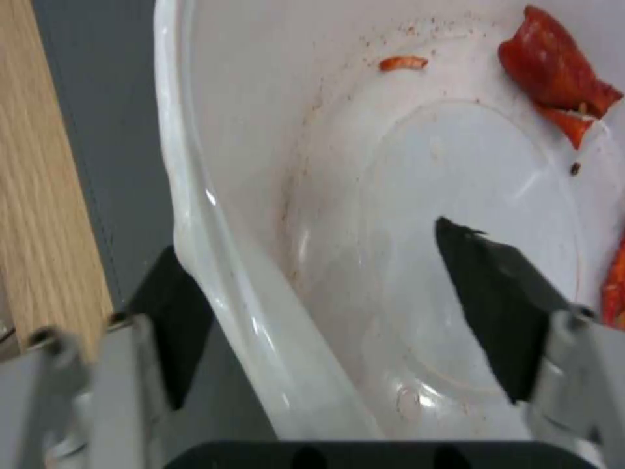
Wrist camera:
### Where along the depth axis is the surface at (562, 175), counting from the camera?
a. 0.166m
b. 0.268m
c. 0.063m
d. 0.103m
a

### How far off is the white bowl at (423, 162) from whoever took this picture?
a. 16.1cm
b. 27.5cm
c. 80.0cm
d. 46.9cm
a

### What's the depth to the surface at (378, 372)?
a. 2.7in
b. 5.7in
b

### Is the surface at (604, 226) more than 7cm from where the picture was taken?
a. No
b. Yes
b

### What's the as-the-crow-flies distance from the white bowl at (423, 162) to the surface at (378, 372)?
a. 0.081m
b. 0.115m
a

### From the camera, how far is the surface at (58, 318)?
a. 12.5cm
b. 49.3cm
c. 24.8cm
a

